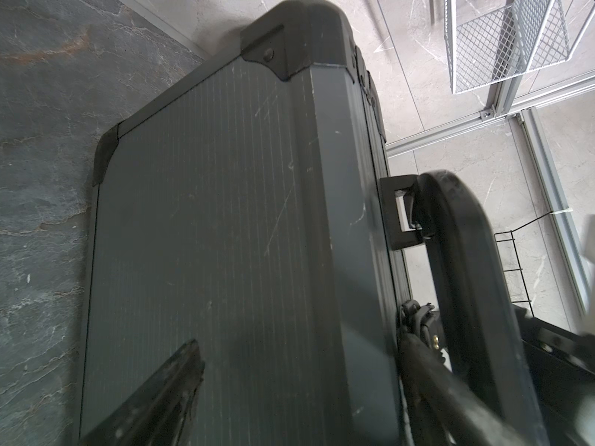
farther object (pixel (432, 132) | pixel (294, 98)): Pixel (432, 132).
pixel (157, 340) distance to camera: 5.3 inches.
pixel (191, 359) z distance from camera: 3.5 inches.
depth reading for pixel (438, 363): 3.0 inches.
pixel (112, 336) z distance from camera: 6.2 inches.
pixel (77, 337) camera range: 7.3 inches.
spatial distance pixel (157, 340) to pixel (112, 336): 1.9 inches.
